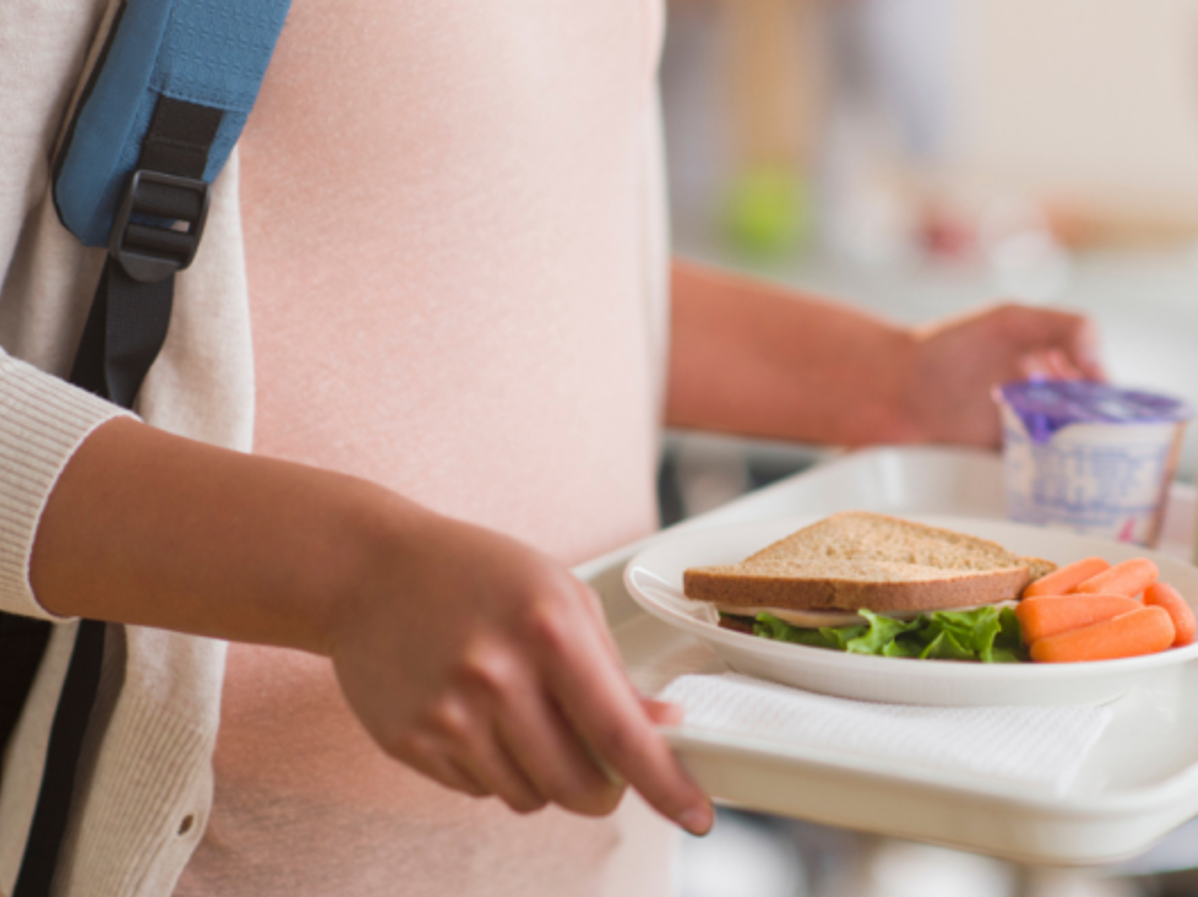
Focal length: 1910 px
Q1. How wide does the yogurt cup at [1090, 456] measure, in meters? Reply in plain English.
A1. From the image, the width of the yogurt cup at [1090, 456] is estimated at 0.077 metres.

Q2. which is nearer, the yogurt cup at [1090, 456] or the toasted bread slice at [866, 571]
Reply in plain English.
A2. Weighing the yogurt cup at [1090, 456] against the toasted bread slice at [866, 571] for camera distance, the nearer is the toasted bread slice.

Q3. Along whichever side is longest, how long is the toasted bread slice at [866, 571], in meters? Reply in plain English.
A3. The longest visible dimension of the toasted bread slice at [866, 571] is 0.135 metres.

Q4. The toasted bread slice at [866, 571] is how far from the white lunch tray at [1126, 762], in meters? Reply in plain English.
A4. The distance of the white lunch tray at [1126, 762] from the toasted bread slice at [866, 571] is about 0.122 metres.

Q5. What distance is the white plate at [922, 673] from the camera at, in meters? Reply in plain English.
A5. The photo places the white plate at [922, 673] at a depth of 0.631 metres.

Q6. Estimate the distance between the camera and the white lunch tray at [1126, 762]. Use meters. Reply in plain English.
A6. Seen from the camera, the white lunch tray at [1126, 762] lies at a depth of 0.620 metres.

